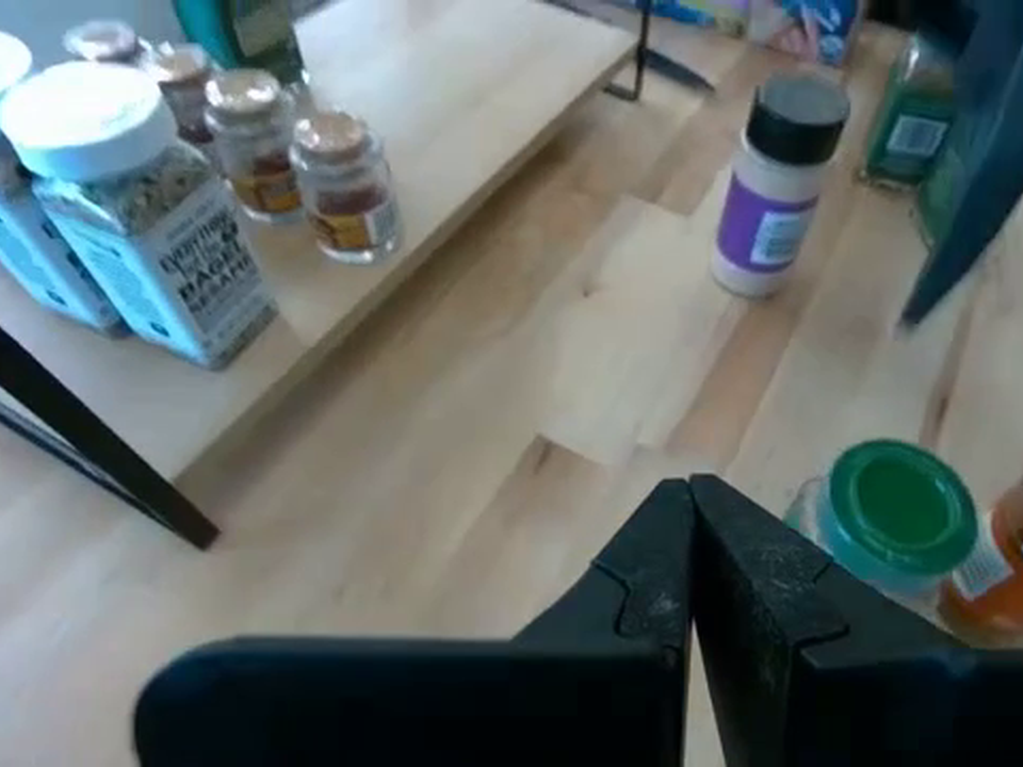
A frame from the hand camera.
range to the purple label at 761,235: 35.8 cm
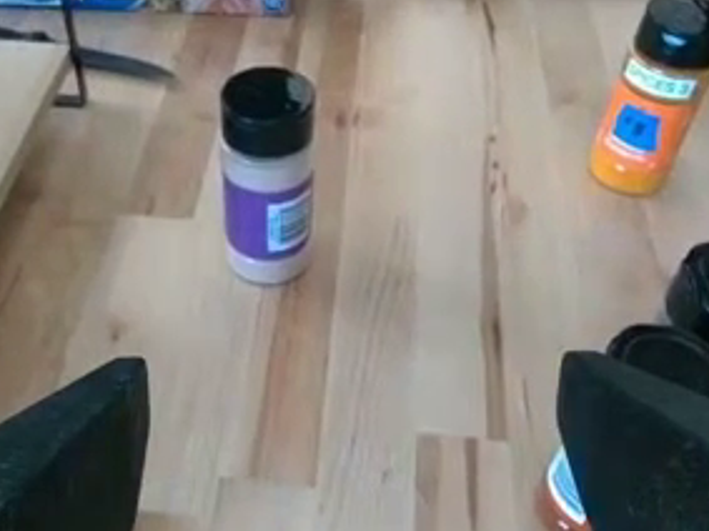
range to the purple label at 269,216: 41.0 cm
